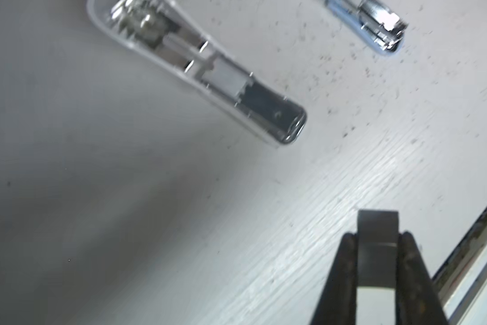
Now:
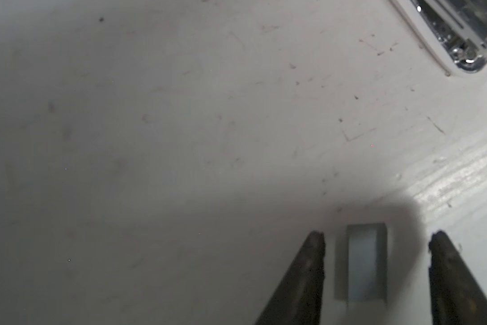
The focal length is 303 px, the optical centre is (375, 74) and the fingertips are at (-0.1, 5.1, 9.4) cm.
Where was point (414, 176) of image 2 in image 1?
[265, 215]
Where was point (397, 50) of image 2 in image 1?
[240, 142]
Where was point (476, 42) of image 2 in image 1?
[285, 129]
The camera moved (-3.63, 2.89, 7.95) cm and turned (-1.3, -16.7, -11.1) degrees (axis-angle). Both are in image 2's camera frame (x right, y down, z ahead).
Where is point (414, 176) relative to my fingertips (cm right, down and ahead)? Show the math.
In image 1: (265, 215)
Lens distortion: small
With the camera's turn undone = (265, 215) rotated by (1.3, 16.7, 11.1) degrees = (336, 184)
Parallax in x = 336 - 414 = -78 px
Pixels from centre = 336 - 375 = -39 px
Depth = (focal length * move right - pixels from centre * move ahead) / parallax = (303 * (-3.63) - (-39) * 7.95) / (-78) = (-1099.89 - (-310.05)) / (-78) = -789.84 / (-78) = 10.1 cm
Right of the camera ≈ 1.3 cm
Down from the camera ≈ 3.2 cm
Offset = (right, down, depth) - fingertips = (1.3, 3.2, 10.1) - (-0.1, 5.1, 9.4) = (1.4, -1.9, 0.7) cm
Would closing now pinch that exact spot? maybe
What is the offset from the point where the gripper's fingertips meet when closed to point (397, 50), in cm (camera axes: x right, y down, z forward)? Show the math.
In image 1: (240, 142)
Lens distortion: small
With the camera's turn undone = (240, 142) rotated by (1.3, 16.7, 11.1) degrees = (327, 113)
Parallax in x = 327 - 397 = -70 px
Pixels from centre = 327 - 375 = -48 px
Depth = (focal length * move right - pixels from centre * move ahead) / parallax = (303 * (-3.63) - (-48) * 7.95) / (-70) = (-1099.89 - (-381.6)) / (-70) = -718.29 / (-70) = 10.3 cm
Right of the camera = (x - centre x) * depth / focal length = (397 - 375) * 10.3 / 303 = 0.7 cm
Down from the camera = (y - centre y) * depth / focal length = (50 - 74) * 10.3 / 303 = -0.8 cm
Offset = (right, down, depth) - fingertips = (0.7, -0.8, 10.3) - (-0.1, 5.1, 9.4) = (0.8, -5.9, 0.9) cm
Would closing now pinch that exact spot? no
